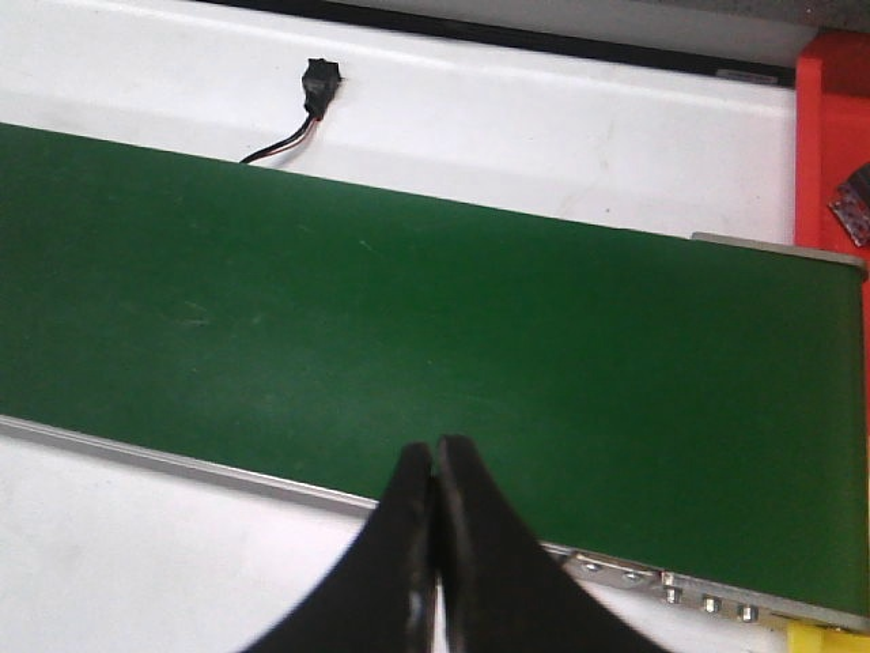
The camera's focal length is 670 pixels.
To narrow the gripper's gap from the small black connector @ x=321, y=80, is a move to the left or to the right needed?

Left.

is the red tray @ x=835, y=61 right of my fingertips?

Yes.

